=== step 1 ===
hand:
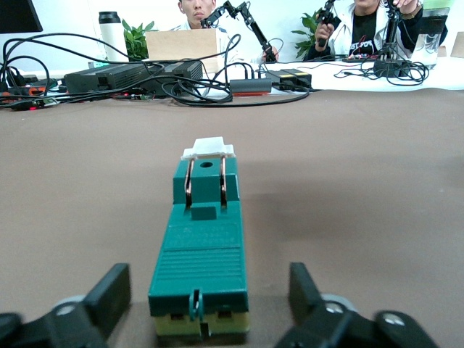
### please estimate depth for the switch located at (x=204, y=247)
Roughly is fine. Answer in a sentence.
That's 14 cm.

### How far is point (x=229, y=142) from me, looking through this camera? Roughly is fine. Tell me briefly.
Roughly 36 cm from the viewpoint.

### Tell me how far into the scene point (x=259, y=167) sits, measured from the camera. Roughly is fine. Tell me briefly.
Maybe 29 cm.

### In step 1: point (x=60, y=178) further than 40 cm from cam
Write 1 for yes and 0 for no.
0

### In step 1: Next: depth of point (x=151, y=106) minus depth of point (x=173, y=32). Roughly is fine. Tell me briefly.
Something like -46 cm.

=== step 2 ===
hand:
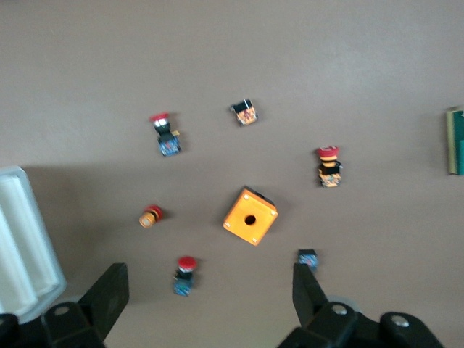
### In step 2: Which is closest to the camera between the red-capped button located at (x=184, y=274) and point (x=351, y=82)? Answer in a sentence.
The nearer one is point (x=351, y=82).

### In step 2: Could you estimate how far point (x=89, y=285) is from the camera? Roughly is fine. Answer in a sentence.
It's about 64 cm away.

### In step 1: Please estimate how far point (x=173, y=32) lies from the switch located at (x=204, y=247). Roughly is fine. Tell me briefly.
106 cm

